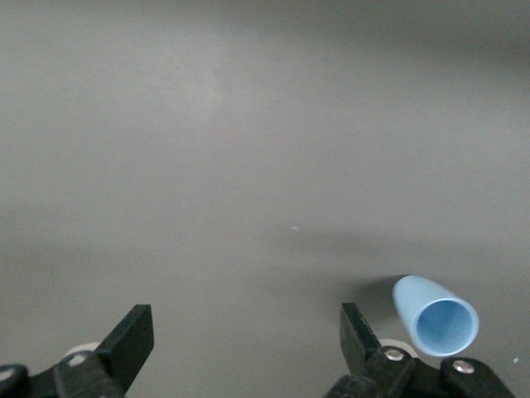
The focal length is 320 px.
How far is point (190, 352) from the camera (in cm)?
52.8
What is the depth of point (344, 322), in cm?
14.1
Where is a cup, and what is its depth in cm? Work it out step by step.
Location: (420, 306)
Endpoints: (413, 343), (448, 290)
Apparent size = √((448 − 413)² + (343 − 290)²) = 64 px
True size ≈ 8.5 cm
Depth = focal length × true size ÷ apparent size = 320 × 8.5 ÷ 64 = 42.5 cm
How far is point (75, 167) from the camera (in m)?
0.485
